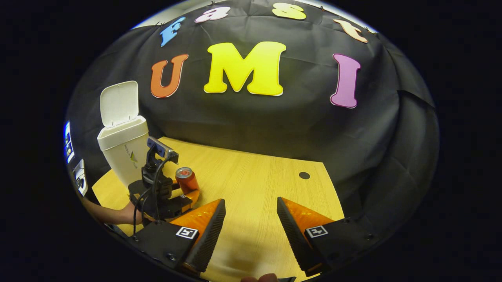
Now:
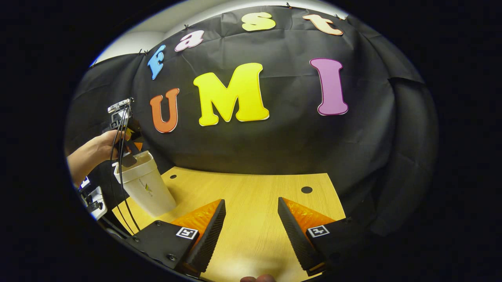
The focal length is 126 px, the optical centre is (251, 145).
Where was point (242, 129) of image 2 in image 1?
[250, 102]
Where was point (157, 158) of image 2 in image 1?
[148, 125]
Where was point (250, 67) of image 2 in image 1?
[273, 45]
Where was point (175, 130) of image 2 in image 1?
[173, 96]
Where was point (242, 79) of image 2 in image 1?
[263, 54]
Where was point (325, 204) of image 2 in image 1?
[323, 194]
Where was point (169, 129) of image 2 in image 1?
[166, 94]
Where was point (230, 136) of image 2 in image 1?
[235, 108]
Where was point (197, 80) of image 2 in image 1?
[213, 48]
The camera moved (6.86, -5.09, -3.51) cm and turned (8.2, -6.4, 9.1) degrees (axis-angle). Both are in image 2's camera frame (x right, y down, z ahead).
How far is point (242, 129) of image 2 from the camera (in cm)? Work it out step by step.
Same point in image 1: (250, 102)
Lens distortion: too large to triangulate
Estimated depth ≈ 56.5 cm
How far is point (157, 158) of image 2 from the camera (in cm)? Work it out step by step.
Same point in image 1: (148, 125)
Lens distortion: too large to triangulate
Estimated depth ≈ 82.2 cm
